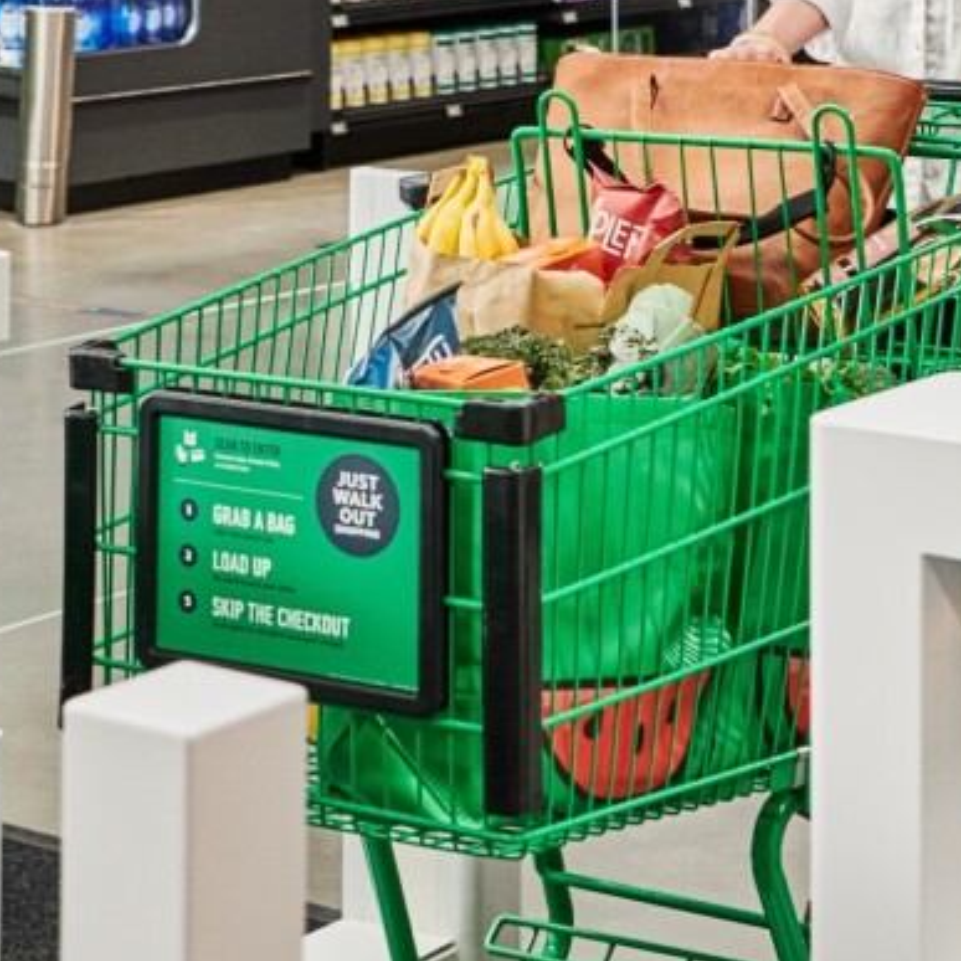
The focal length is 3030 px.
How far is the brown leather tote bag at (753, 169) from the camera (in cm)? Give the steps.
Opposite edges: (533, 186), (893, 184)
Physical span ≈ 30.6 cm
Apparent span = sqrt((893 - 533)^2 + (186 - 184)^2) = 360 px
Depth = focal length * physical span / apparent span = 3030 * 30.6 / 360 = 257.6 cm
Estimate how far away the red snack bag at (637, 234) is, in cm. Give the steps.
Opposite edges: (587, 226), (688, 226)
Physical span ≈ 8.0 cm
Apparent span = 688 - 587 = 101 px
Depth = focal length * physical span / apparent span = 3030 * 8.0 / 101 = 240.0 cm
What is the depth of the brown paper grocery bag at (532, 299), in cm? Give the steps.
Opposite edges: (457, 300), (607, 309)
Physical span ≈ 11.2 cm
Apparent span = sqrt((607 - 457)^2 + (309 - 300)^2) = 150 px
Depth = focal length * physical span / apparent span = 3030 * 11.2 / 150 = 226.2 cm
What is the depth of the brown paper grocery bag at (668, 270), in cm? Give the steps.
Opposite edges: (608, 281), (727, 281)
Physical span ≈ 9.4 cm
Apparent span = 727 - 608 = 119 px
Depth = focal length * physical span / apparent span = 3030 * 9.4 / 119 = 239.3 cm
